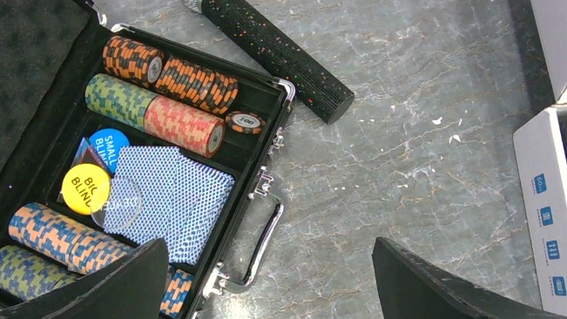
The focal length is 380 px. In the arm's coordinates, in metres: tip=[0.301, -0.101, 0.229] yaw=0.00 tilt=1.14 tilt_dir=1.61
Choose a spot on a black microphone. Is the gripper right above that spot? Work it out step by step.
Black microphone: pixel (327, 96)
Where the gripper would land: (291, 279)
Error right in the image ≈ 0.038 m
Error up in the image ≈ 0.167 m
Image right, in the arm's axes = (cos(yaw), sin(yaw)) = (cos(0.00), sin(0.00)) = (1.000, 0.000)
Image up, in the arm's axes = (-sin(yaw), cos(yaw)) = (0.000, 1.000)
Move = error right * image right + error up * image up = 0.038 * (1.000, 0.000) + 0.167 * (0.000, 1.000) = (0.038, 0.167) m
Goal = tip + move = (0.301, -0.101) + (0.038, 0.167) = (0.339, 0.066) m
Distance to move = sqrt(0.038^2 + 0.167^2) = 0.171 m
Lined up (within 0.02 m)? 0.171 >= 0.02, so no
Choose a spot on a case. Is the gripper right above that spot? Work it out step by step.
Case: pixel (3, 54)
Where the gripper would land: (291, 279)
Error right in the image ≈ -0.251 m
Error up in the image ≈ 0.193 m
Image right, in the arm's axes = (cos(yaw), sin(yaw)) = (cos(0.00), sin(0.00)) = (1.000, 0.000)
Image up, in the arm's axes = (-sin(yaw), cos(yaw)) = (0.000, 1.000)
Move = error right * image right + error up * image up = -0.251 * (1.000, 0.000) + 0.193 * (0.000, 1.000) = (-0.251, 0.193) m
Goal = tip + move = (0.301, -0.101) + (-0.251, 0.193) = (0.050, 0.092) m
Distance to move = sqrt((-0.251)^2 + 0.193^2) = 0.317 m
Lined up (within 0.02 m)? 0.317 >= 0.02, so no
